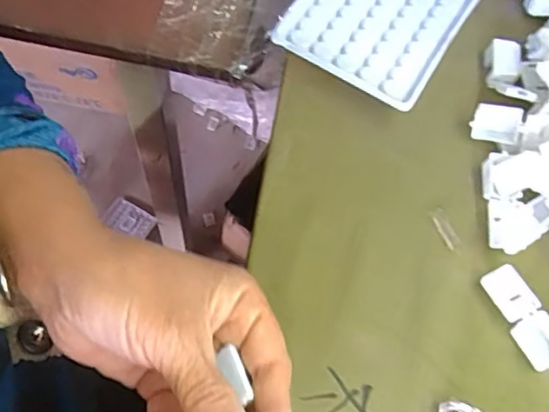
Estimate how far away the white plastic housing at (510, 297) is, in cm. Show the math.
Opposite edges: (491, 270), (527, 316)
Physical size ≈ 3.1 cm
Size in pixels = √((527 − 491)² + (316 − 270)²) = 58 px
Focal length ≈ 570 px
Depth = focal length × physical size ÷ size in pixels = 570 × 3.1 ÷ 58 = 30.5 cm
